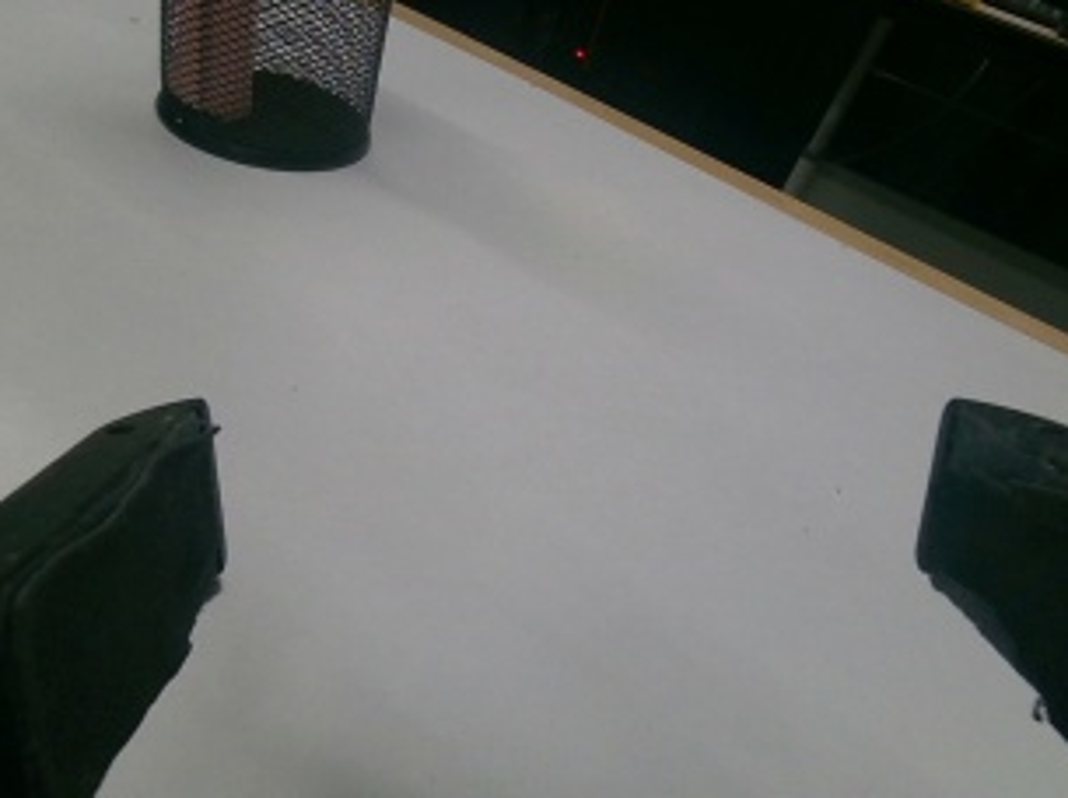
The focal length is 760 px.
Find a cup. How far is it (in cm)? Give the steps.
Location: (274, 50)
Opposite edges: (161, 56), (378, 66)
Apparent span = sqrt((378 - 161)**2 + (66 - 56)**2) = 217 px
Physical span ~ 7.7 cm
Depth = focal length * physical span / apparent span = 760 * 7.7 / 217 = 27.0 cm
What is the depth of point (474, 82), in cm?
43.5
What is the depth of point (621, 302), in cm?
28.0
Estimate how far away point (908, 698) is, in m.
0.174
